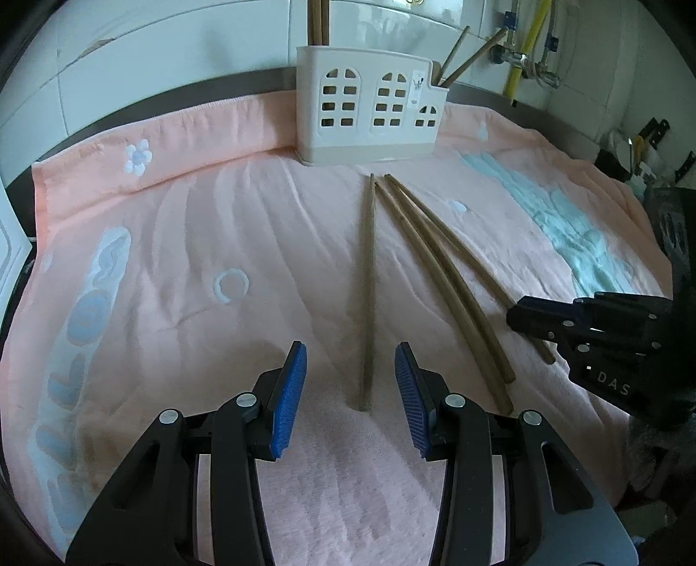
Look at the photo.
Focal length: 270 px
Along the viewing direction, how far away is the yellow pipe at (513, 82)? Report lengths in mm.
Around 362 mm.
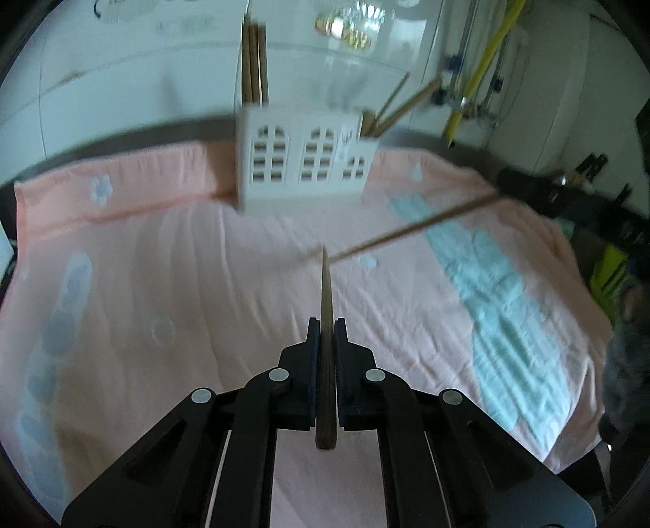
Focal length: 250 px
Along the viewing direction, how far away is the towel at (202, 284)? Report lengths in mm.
Around 217 mm.
